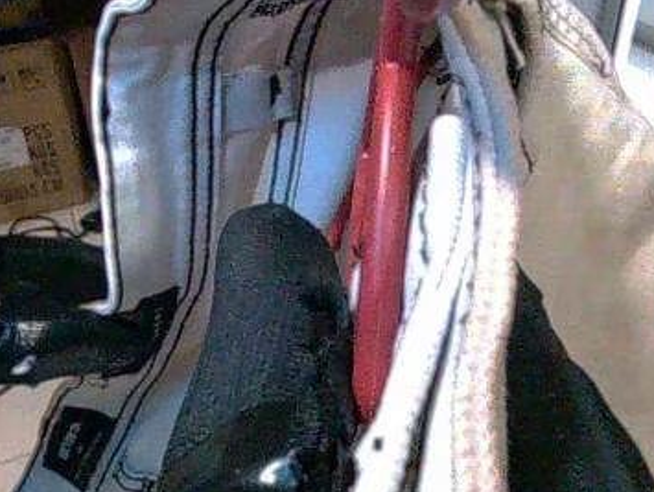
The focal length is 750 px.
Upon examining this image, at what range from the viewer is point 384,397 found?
0.201 ft

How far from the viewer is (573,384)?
65 mm

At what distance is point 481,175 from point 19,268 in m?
0.21

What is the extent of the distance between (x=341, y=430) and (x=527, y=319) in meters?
0.02

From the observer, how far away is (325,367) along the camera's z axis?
0.217ft

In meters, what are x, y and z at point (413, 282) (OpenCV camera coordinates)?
(0.008, 0.003, 0.068)

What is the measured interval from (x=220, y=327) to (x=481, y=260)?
0.03m

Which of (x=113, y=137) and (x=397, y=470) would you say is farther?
(x=113, y=137)

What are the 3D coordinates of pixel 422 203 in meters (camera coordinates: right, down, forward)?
(0.009, -0.004, 0.070)

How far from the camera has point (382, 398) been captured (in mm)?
62

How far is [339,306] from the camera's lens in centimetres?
7.3

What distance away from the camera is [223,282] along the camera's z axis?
0.252 ft

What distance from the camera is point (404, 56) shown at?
0.07 metres

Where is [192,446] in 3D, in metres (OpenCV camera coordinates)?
(-0.011, 0.017, 0.062)

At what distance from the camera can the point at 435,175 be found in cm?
6.9

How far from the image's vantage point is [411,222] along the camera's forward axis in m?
0.07

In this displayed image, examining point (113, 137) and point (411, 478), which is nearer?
point (411, 478)

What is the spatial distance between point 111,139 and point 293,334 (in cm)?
10.0
